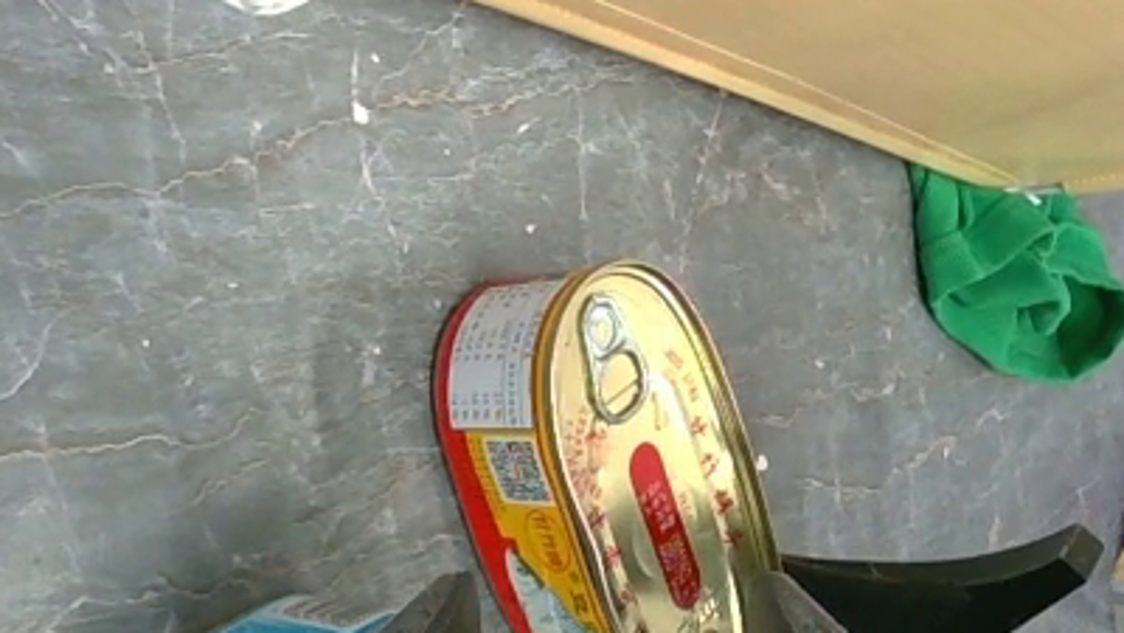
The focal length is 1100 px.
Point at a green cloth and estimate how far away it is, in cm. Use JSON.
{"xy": [1018, 279], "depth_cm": 50.9}
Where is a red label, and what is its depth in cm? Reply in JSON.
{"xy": [650, 482], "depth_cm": 28.9}
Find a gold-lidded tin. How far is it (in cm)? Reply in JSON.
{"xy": [594, 440], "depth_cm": 27.1}
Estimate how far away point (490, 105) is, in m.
0.294
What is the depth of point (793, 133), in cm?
41.1
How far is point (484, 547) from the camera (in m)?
0.287
